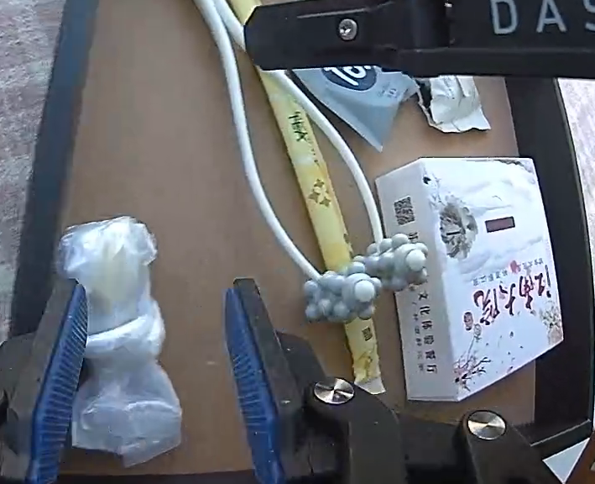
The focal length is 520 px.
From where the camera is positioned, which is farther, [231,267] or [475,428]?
[231,267]

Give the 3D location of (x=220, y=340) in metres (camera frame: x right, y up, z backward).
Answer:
(-0.030, -0.040, -0.207)

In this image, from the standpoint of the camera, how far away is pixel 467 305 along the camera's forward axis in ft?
0.78

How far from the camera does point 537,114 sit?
1.099 ft

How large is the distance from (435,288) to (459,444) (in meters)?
0.16

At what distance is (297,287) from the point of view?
0.745 ft

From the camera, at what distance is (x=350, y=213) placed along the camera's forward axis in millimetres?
244

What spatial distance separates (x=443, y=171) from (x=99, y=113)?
0.523 ft

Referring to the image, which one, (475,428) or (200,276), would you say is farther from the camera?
(200,276)

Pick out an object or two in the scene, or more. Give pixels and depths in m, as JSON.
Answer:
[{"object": "white box", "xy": [473, 270], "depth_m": 0.242}, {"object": "black tray", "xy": [75, 60], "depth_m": 0.149}]

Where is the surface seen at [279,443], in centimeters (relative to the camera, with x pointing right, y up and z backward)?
(-0.1, -3.1, -7.7)

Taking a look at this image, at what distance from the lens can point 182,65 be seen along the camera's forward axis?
0.22 metres

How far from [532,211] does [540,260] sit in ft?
0.09

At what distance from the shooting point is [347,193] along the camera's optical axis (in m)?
0.24

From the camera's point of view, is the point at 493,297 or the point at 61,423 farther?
the point at 493,297

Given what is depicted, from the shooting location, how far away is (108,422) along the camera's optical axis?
0.14 meters

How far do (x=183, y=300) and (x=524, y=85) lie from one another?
0.29 meters

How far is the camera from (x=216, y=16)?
213 mm
